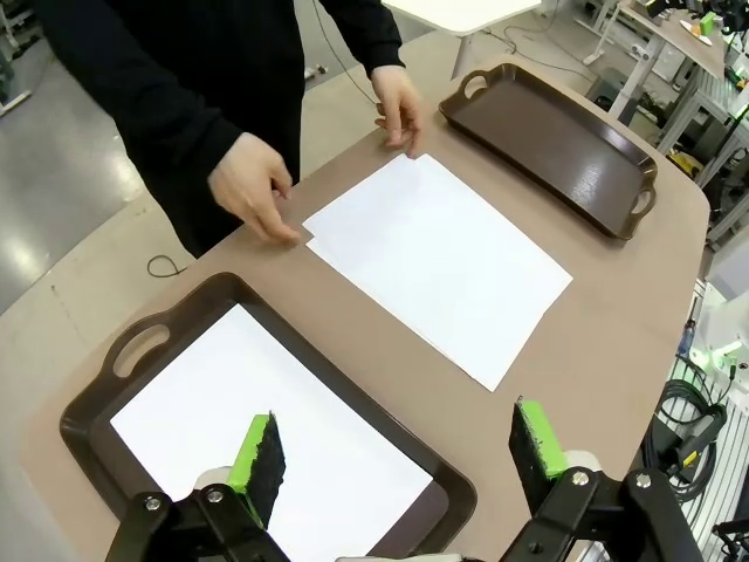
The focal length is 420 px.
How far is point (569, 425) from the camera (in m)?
0.460
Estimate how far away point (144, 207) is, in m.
1.618
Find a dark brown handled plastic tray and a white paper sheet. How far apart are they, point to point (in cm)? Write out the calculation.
Dark brown handled plastic tray: at (521, 117), depth ≈ 72.3 cm
White paper sheet: at (412, 234), depth ≈ 56.6 cm
Gap in the image plane ≈ 33.6 cm
Depth gap = 72.3 − 56.6 = 15.7 cm
Distance = √(gap in the image plane² + depth gap²) = √(33.6² + 15.7²) = 37.1 cm
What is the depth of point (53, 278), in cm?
140.3
